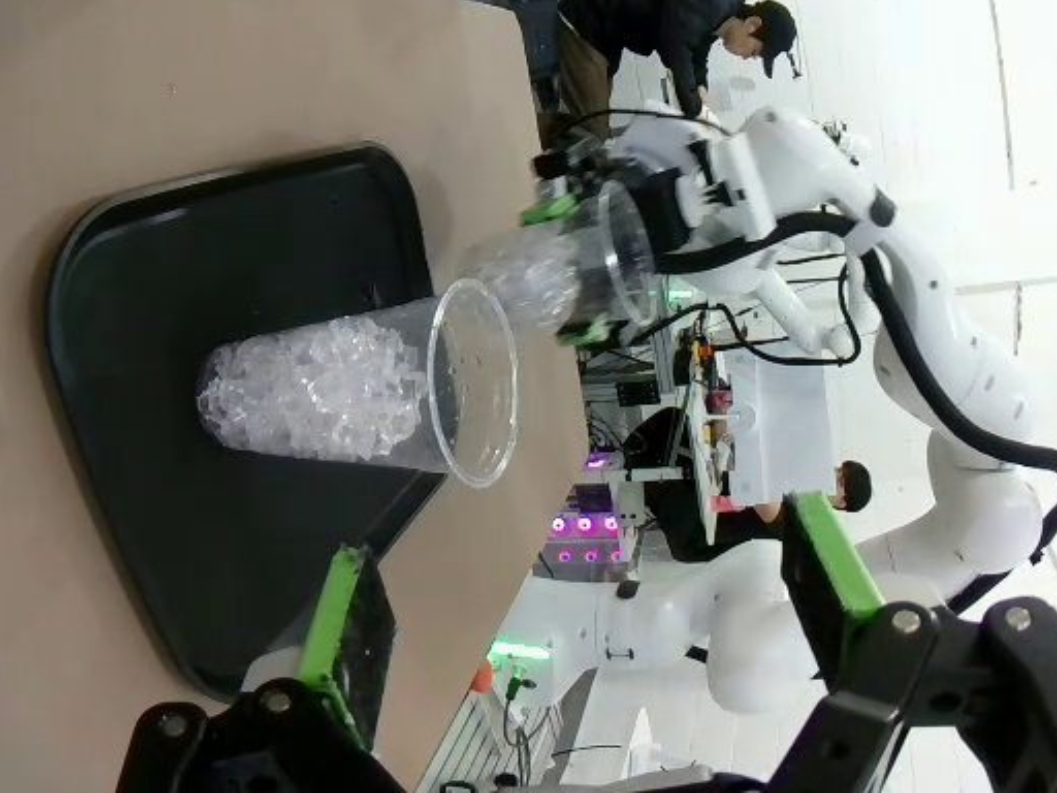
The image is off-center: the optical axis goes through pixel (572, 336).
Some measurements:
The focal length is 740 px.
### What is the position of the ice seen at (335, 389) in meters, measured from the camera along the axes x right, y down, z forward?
(-0.104, 0.022, 0.309)

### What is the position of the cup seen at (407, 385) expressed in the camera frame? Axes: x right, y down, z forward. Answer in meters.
(-0.068, 0.019, 0.294)

